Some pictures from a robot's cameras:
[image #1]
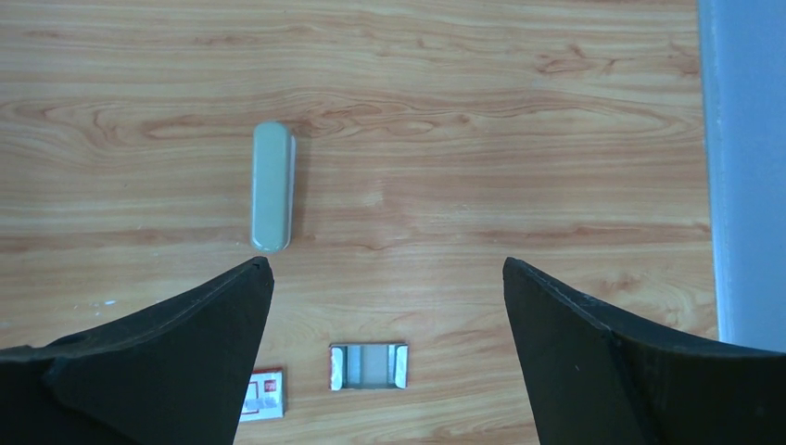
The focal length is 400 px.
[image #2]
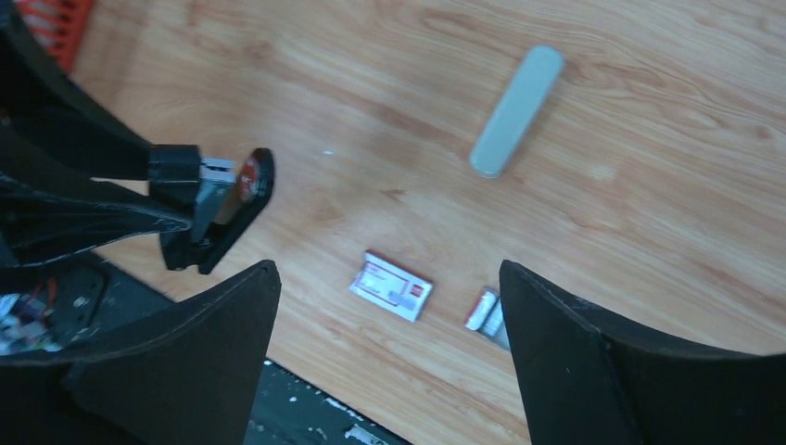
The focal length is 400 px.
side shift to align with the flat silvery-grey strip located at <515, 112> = Right: 101mm
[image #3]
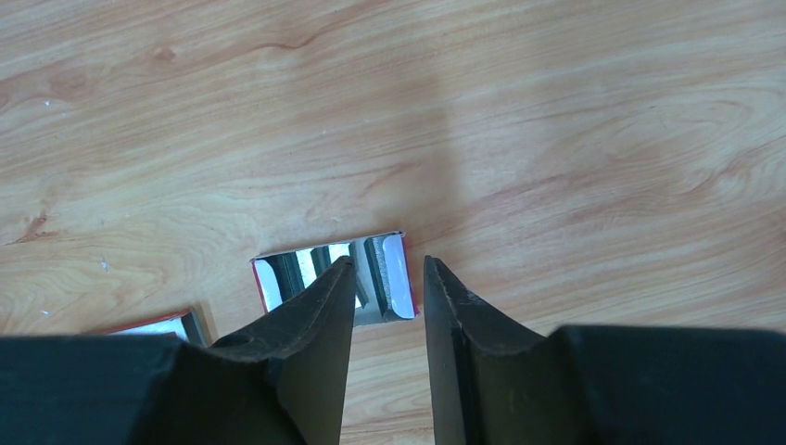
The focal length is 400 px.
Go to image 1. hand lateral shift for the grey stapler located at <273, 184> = Left: 85mm
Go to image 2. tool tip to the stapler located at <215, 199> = 121mm
